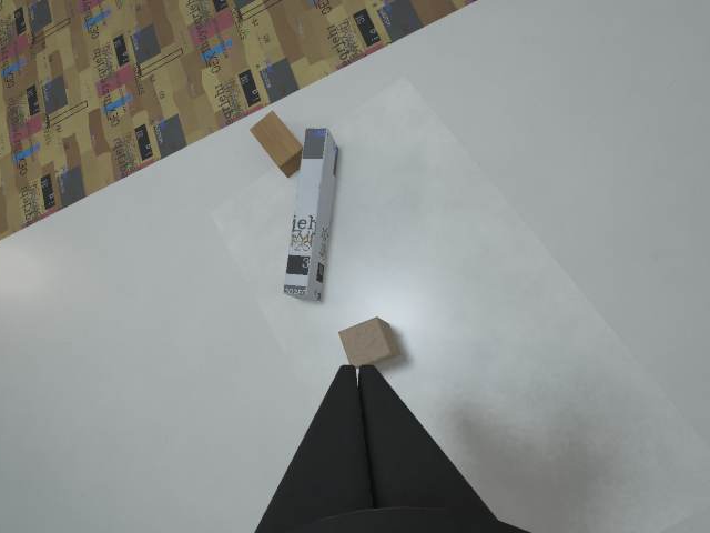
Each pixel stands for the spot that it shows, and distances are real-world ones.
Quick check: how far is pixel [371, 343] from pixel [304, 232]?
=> 10.9 cm.
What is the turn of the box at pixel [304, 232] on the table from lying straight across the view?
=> 84 deg.
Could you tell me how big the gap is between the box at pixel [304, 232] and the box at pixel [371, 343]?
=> 4.4 cm.
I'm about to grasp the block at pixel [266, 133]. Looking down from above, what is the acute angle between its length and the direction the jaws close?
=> 54 deg.
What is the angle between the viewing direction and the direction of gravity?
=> 17 deg.
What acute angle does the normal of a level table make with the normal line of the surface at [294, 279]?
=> 0 deg.
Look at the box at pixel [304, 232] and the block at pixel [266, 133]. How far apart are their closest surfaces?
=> 0.5 cm.
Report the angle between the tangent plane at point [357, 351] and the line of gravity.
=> 90 deg.
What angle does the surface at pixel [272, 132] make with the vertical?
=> 90 deg.
